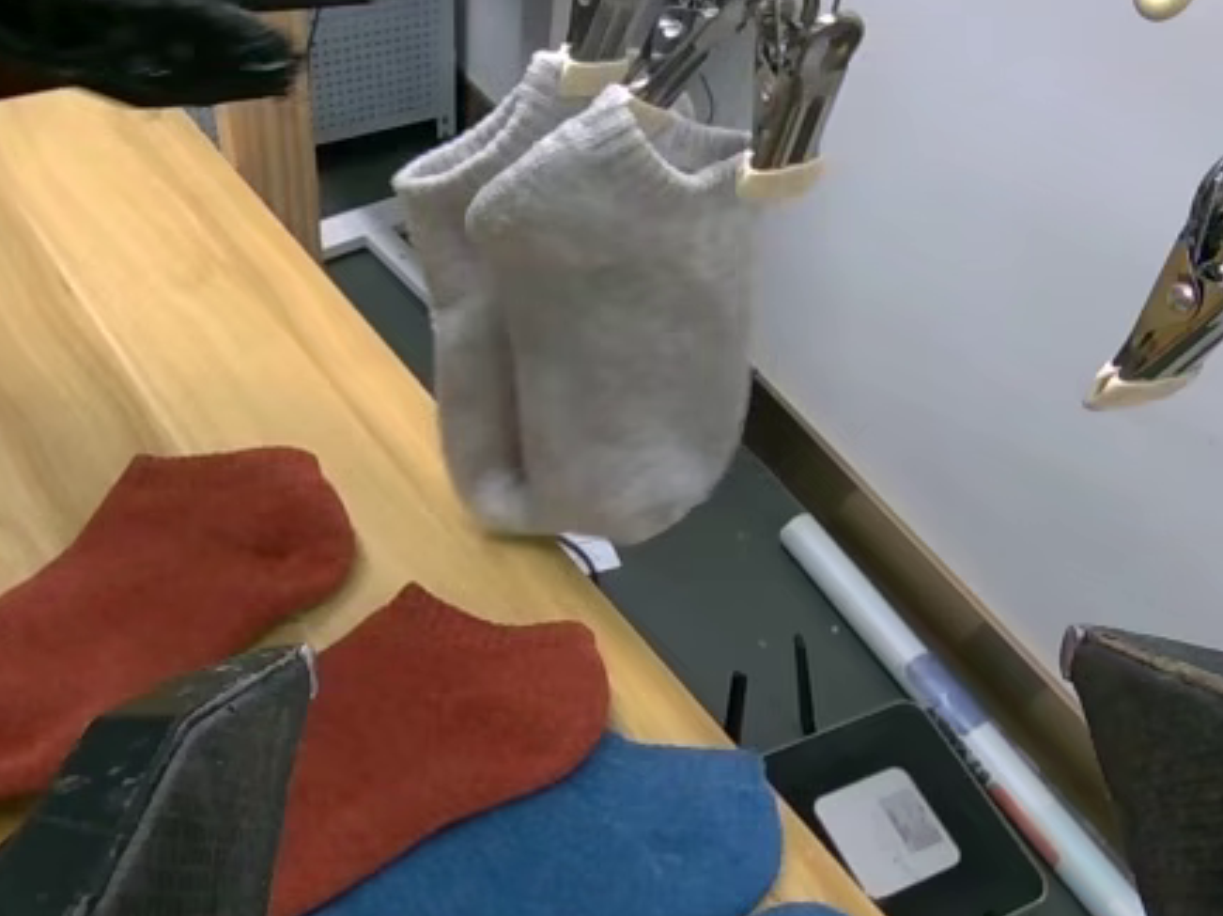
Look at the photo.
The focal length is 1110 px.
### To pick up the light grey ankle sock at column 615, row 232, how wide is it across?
The light grey ankle sock at column 615, row 232 is approximately 2.9 inches in width.

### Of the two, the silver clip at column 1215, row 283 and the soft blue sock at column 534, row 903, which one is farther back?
Of the silver clip at column 1215, row 283 and the soft blue sock at column 534, row 903, the more remote from the camera is the soft blue sock.

